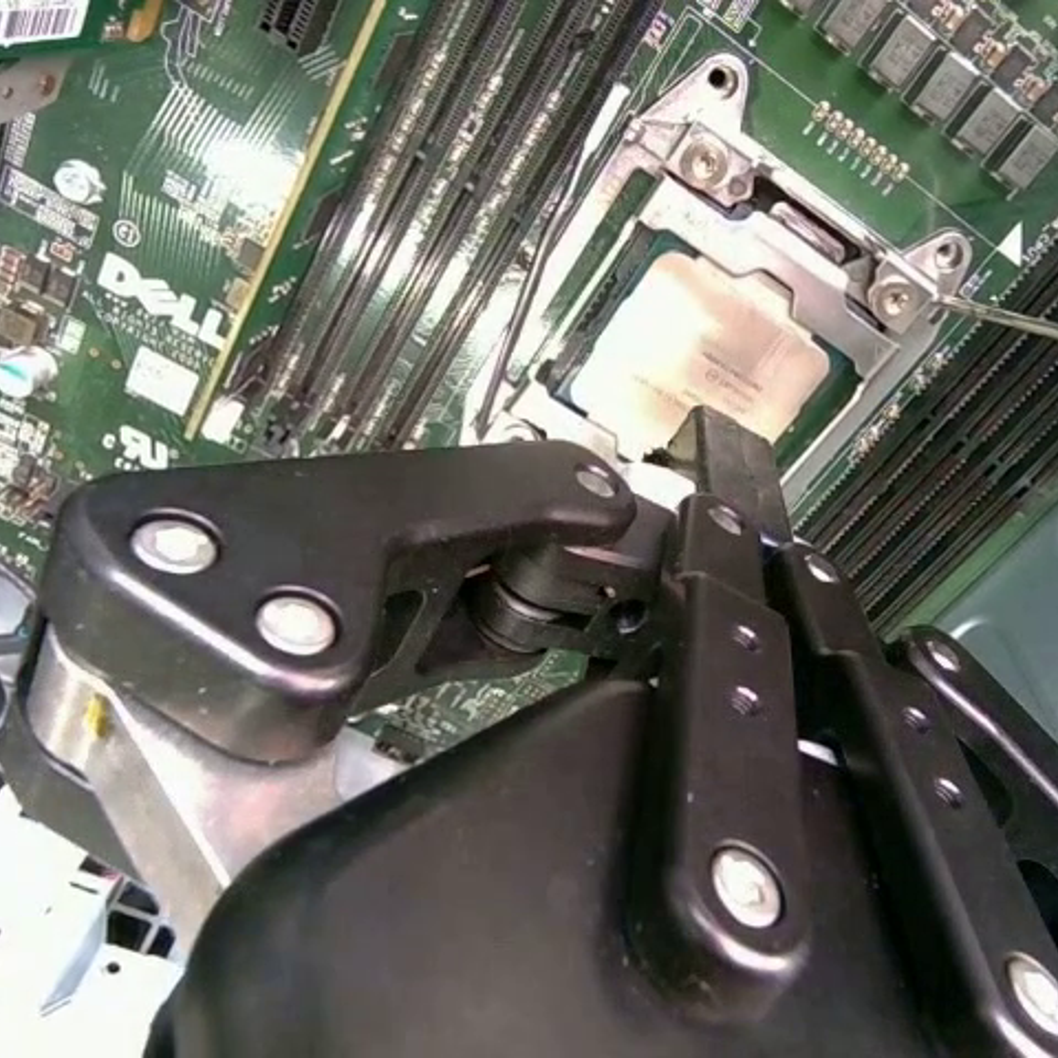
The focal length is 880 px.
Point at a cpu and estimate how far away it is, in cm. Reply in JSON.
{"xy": [708, 342], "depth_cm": 17.6}
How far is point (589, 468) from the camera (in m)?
0.12
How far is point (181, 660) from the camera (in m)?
0.07
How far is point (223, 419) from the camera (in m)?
0.17
